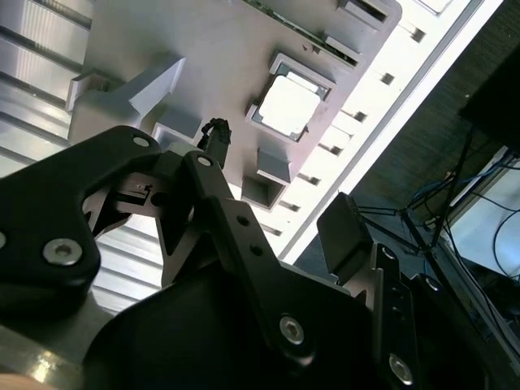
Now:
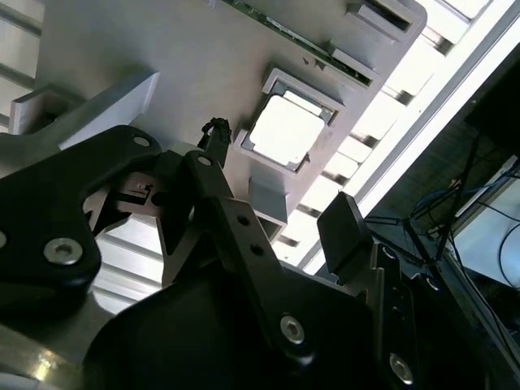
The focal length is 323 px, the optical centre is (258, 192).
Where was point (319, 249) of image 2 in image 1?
[318, 214]
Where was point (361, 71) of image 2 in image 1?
[349, 54]
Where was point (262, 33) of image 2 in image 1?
[269, 25]
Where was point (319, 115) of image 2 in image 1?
[316, 92]
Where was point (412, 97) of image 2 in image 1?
[393, 77]
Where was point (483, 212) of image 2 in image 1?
[478, 202]
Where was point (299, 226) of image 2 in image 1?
[300, 192]
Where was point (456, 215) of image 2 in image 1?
[450, 205]
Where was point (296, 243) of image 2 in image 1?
[298, 208]
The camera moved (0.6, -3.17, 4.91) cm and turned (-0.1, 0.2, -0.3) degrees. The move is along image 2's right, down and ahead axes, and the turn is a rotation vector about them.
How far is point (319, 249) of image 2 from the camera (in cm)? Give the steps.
In image 1: (318, 214)
Lens distortion: small
Without the rotation = (318, 214) rotated by (0.1, -0.2, 0.3) degrees = (317, 214)
Shift in y = 214 - 249 = -35 px
Pixels from centre = 214 - 192 = 22 px
Depth = (focal length * move down - pixels from centre * move ahead) / shift = (323 * (-3.17) - 22 * 4.91) / (-35) = (-1023.91 - 108.02) / (-35) = -1131.93 / (-35) = 32.3 cm
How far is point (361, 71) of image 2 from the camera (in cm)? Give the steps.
In image 1: (349, 54)
Lens distortion: small
Without the rotation = (349, 54) rotated by (0.1, -0.2, 0.3) degrees = (349, 54)
Shift in y = 54 - 71 = -17 px
Pixels from centre = 54 - 192 = -138 px
Depth = (focal length * move down - pixels from centre * move ahead) / shift = (323 * (-3.17) - (-138) * 4.91) / (-17) = (-1023.91 - (-677.58)) / (-17) = -346.33 / (-17) = 20.4 cm
